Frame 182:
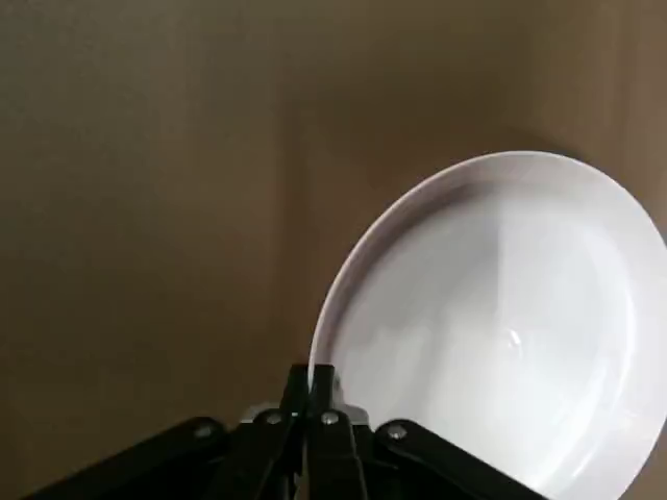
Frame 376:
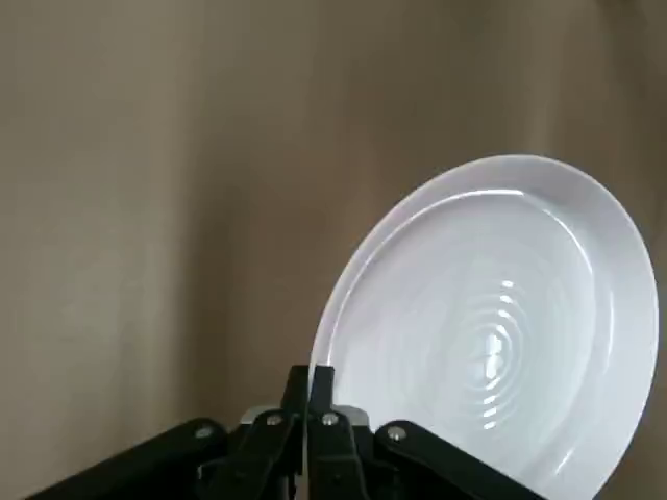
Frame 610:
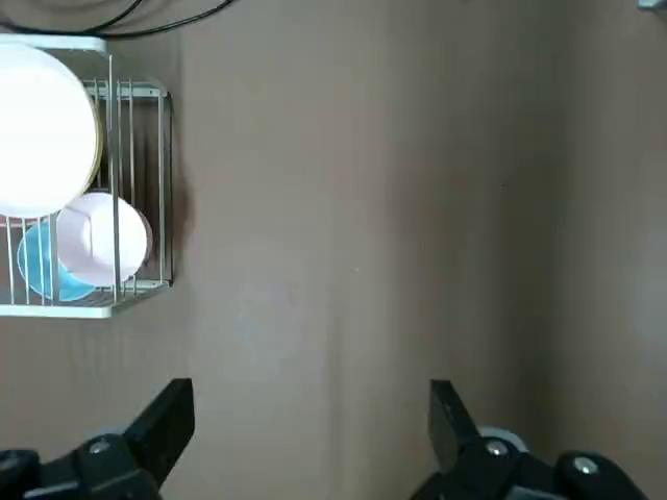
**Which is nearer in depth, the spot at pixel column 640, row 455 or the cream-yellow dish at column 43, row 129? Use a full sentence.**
Between the spot at pixel column 640, row 455 and the cream-yellow dish at column 43, row 129, the one that comes first in depth is the cream-yellow dish at column 43, row 129.

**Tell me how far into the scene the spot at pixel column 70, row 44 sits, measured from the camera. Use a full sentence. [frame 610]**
The camera is separated from the spot at pixel column 70, row 44 by 17.1 in.

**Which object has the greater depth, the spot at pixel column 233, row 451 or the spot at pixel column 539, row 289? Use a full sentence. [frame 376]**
Between the spot at pixel column 233, row 451 and the spot at pixel column 539, row 289, the object deeper in the scene is the spot at pixel column 539, row 289.

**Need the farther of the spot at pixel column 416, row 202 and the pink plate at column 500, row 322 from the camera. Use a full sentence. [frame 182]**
Comparing the spot at pixel column 416, row 202 with the pink plate at column 500, row 322, the object at greater depth is the pink plate at column 500, row 322.

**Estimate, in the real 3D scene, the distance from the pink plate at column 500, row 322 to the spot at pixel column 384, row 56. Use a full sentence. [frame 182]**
Between the pink plate at column 500, row 322 and the spot at pixel column 384, row 56, the distance is 4.9 in.

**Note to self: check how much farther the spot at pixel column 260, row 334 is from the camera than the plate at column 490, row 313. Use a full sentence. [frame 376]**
The depth of the spot at pixel column 260, row 334 exceeds that of the plate at column 490, row 313 by 9.2 in.

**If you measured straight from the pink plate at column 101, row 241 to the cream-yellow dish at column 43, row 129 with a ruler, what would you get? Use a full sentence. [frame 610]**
The distance of the pink plate at column 101, row 241 from the cream-yellow dish at column 43, row 129 is about 6.0 in.

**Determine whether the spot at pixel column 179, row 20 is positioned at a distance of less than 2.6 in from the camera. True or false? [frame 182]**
False.

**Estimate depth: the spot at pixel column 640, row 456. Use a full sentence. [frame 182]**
Judging by eye, the spot at pixel column 640, row 456 is 7.4 in from the camera.

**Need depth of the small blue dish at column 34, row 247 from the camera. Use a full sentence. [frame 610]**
The depth of the small blue dish at column 34, row 247 is 22.0 in.

